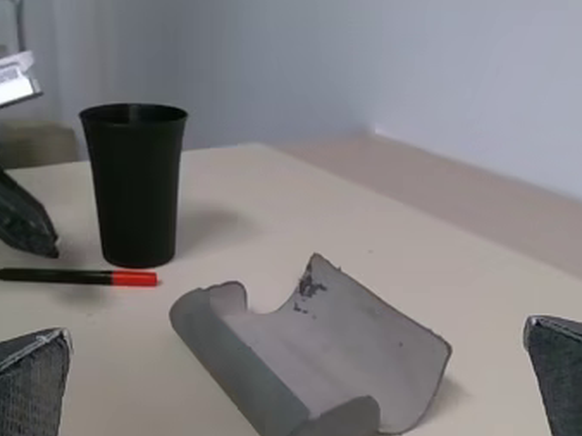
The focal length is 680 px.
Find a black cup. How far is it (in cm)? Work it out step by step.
Pixel: (136, 226)
Edge pixels: (95, 186), (178, 186)
Apparent size = 178 − 95 = 83 px
True size ≈ 6.4 cm
Depth = focal length × true size / apparent size = 680 × 6.4 / 83 = 52.4 cm
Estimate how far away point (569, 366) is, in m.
0.089
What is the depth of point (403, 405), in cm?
37.7
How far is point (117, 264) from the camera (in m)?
0.537
